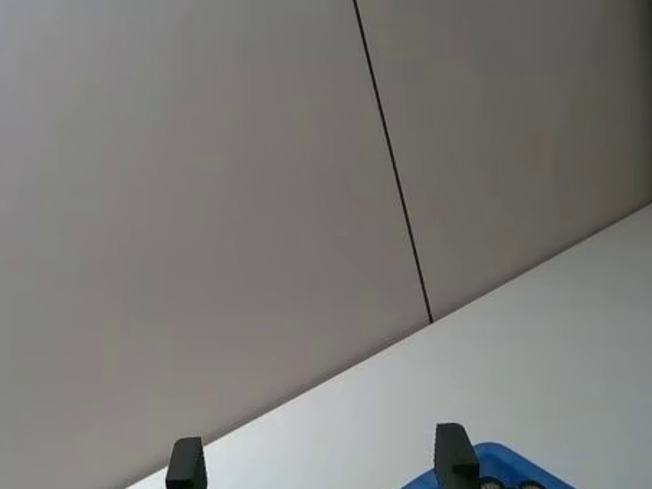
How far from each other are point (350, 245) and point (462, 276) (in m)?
0.16

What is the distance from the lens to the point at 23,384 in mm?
446

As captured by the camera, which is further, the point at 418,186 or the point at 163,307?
the point at 418,186

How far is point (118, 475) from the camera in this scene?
49.7 centimetres

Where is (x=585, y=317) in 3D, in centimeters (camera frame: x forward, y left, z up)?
(59.2, -26.3, -7.4)

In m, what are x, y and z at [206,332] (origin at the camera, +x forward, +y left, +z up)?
(0.526, 0.113, -0.083)

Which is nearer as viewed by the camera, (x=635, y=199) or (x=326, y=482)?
(x=326, y=482)

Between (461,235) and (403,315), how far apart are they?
0.12 metres

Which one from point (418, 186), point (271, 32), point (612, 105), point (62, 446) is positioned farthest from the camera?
point (612, 105)

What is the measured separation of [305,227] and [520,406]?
253mm

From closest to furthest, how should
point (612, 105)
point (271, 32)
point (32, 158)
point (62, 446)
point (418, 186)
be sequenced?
point (32, 158) < point (62, 446) < point (271, 32) < point (418, 186) < point (612, 105)

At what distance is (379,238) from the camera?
61.3 cm

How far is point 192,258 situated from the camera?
0.51 m

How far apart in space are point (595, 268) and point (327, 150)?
0.36 meters

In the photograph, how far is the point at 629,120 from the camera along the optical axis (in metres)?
0.77

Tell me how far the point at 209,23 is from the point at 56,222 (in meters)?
0.22

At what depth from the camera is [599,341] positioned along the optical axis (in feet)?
1.79

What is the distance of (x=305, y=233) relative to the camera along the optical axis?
568 millimetres

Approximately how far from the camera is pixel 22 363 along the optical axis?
1.456 feet

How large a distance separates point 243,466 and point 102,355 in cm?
15.7

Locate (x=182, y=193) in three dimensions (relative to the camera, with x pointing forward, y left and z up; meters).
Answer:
(0.500, 0.129, 0.045)

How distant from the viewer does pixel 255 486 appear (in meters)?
0.46
